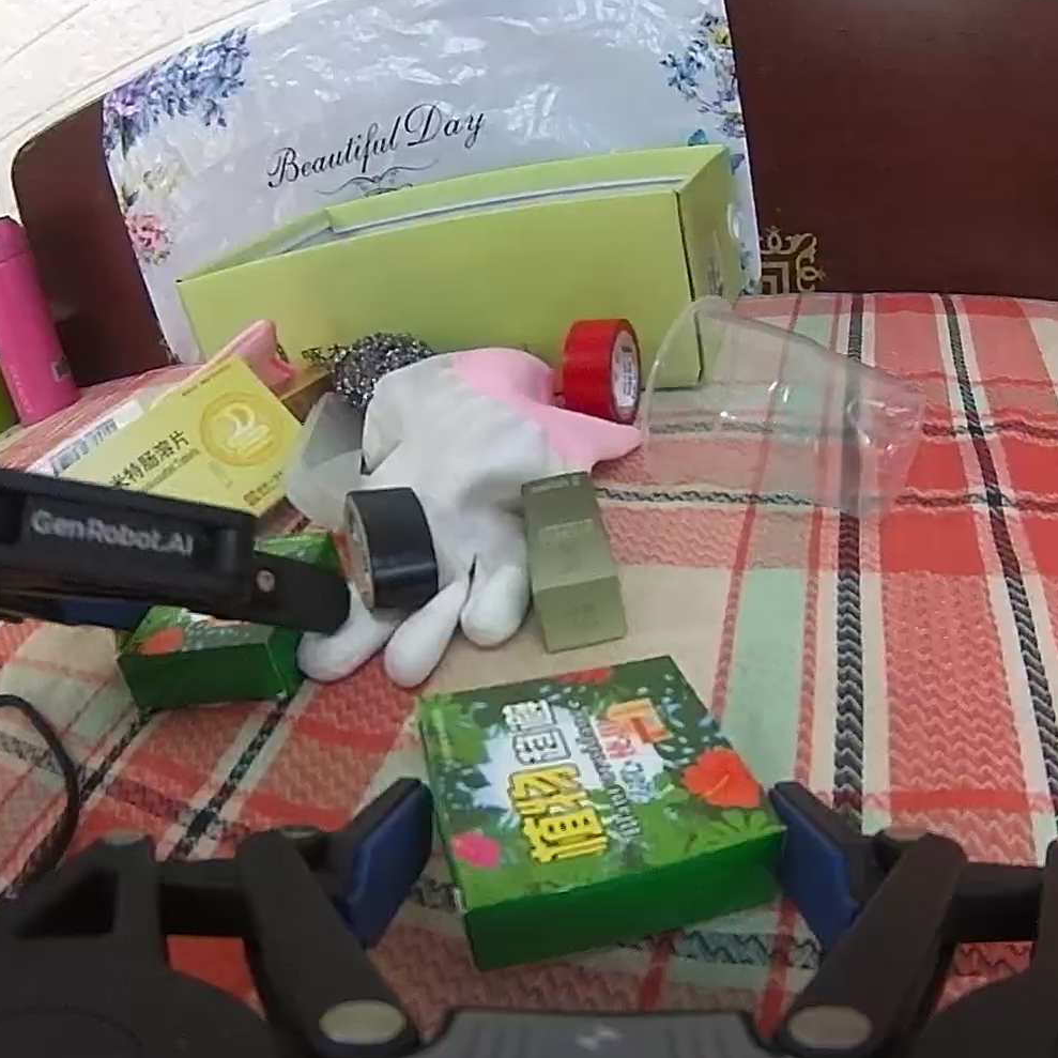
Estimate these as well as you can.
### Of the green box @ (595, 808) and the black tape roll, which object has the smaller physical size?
The black tape roll.

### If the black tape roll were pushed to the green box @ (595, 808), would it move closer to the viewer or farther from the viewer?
Closer.

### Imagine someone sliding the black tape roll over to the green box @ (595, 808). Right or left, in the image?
Right.

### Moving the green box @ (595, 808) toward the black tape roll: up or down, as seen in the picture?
Up.

